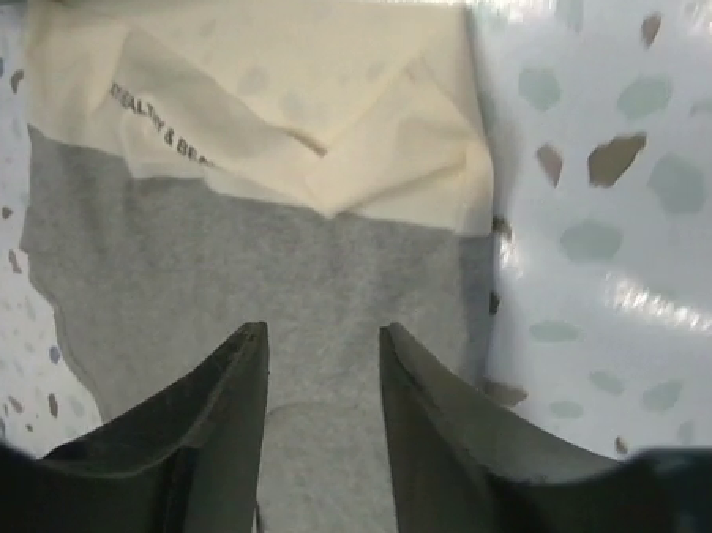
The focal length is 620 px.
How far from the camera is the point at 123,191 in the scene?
1.113ft

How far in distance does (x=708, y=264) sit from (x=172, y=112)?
0.784ft

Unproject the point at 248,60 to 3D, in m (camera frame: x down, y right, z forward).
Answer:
(-0.090, -0.047, 0.269)

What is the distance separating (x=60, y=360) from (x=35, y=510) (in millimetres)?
428

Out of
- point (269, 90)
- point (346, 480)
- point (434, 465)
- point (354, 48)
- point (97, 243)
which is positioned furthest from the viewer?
point (97, 243)

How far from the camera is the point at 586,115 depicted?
0.199 meters

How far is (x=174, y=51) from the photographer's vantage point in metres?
0.292

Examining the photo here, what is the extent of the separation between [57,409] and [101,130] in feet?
0.731

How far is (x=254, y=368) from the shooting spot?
12.3cm

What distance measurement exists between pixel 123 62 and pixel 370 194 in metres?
0.161

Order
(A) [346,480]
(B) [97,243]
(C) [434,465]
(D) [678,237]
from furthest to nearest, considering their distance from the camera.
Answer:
(B) [97,243] → (A) [346,480] → (D) [678,237] → (C) [434,465]

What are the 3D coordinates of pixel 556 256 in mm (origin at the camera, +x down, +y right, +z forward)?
(-4, 68, 215)

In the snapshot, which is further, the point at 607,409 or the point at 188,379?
the point at 607,409

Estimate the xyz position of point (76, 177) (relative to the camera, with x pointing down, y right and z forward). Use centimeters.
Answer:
(-5.4, -16.8, 36.3)

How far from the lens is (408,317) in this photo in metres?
0.254

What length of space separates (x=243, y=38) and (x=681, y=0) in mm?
169

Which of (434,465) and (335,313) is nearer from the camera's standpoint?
(434,465)

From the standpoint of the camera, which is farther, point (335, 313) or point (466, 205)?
point (335, 313)

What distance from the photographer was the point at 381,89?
23.6 centimetres

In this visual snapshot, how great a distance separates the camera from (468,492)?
0.206 ft

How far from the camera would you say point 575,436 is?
22.7cm

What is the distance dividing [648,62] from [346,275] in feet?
0.451

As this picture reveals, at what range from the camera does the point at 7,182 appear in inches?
16.19
